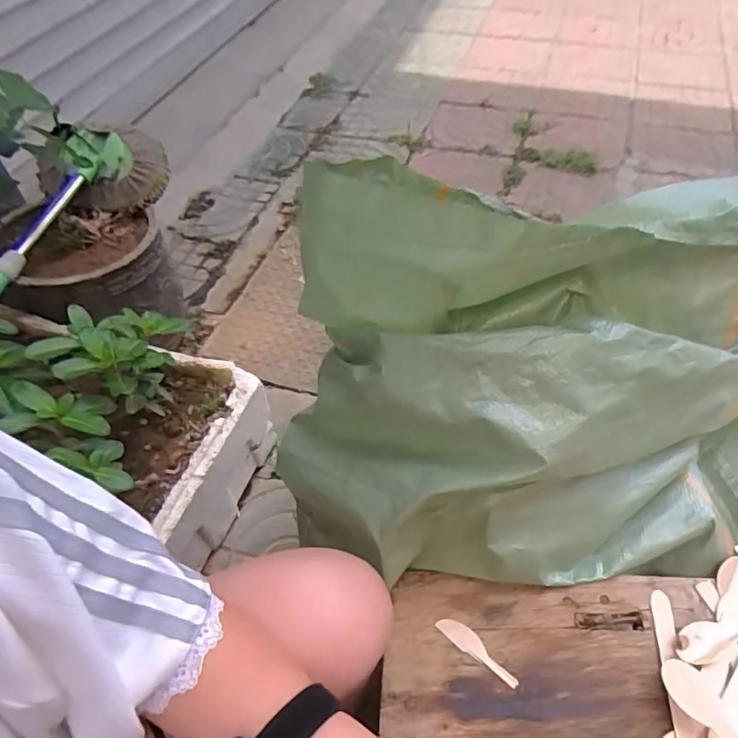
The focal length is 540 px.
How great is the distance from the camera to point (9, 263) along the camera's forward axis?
93.7 cm

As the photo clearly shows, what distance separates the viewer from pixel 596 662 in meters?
0.388

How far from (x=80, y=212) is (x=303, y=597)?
101.3cm

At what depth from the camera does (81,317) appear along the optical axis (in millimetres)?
792

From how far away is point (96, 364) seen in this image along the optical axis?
2.447 feet

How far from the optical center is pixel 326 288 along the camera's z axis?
0.418 m

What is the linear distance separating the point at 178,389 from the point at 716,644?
80.7cm

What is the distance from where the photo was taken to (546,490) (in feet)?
1.340

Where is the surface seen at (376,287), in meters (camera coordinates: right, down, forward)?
(0.006, -0.053, 0.381)

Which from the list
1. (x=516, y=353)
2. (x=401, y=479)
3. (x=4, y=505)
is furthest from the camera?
(x=401, y=479)

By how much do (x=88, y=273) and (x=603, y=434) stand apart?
89.4 cm

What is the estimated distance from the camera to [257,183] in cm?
167.1

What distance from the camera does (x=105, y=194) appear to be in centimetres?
110.5

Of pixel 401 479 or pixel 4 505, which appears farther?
pixel 401 479

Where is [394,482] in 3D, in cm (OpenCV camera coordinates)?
(2.0, 9.0, 40.6)

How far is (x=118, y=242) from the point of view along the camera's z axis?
106.0 cm

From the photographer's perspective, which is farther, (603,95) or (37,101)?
(603,95)

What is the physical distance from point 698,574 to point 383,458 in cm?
29.3

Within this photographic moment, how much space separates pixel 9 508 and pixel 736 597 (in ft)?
1.651

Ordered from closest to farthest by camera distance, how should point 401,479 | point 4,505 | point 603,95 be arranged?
point 4,505, point 401,479, point 603,95

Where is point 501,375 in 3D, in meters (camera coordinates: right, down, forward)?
(0.091, 0.007, 0.368)

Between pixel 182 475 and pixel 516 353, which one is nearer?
pixel 516 353

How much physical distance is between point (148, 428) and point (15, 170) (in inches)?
25.53
